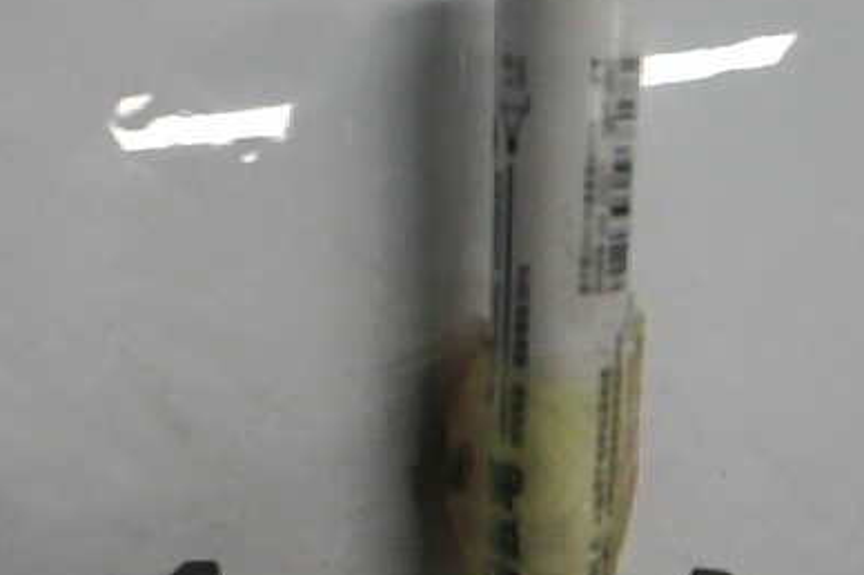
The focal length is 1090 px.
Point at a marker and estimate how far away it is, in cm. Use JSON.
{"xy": [568, 335], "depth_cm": 11.7}
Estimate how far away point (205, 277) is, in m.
0.12
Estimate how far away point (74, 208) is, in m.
0.12
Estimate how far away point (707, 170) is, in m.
0.15
